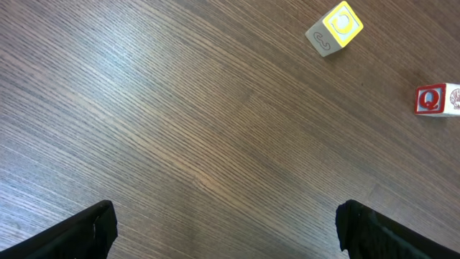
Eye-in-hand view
### If the pale wooden cube seen at (x=336, y=29) stays put and the red-faced cube seen at (x=438, y=96) is nudged so they touch, which way is the red-faced cube seen at (x=438, y=96) nudged, left or right, as the camera sees it?
left

### Which side of the red-faced cube seen at (x=438, y=96) would I tap, right or left as seen in the image, to move it closer to the pale wooden cube seen at (x=336, y=29)?
right

### If you crop this photo a little at a time from the top edge, which of the red-faced cube seen at (x=438, y=96) or the pale wooden cube seen at (x=336, y=29) gets cut off first?
the pale wooden cube

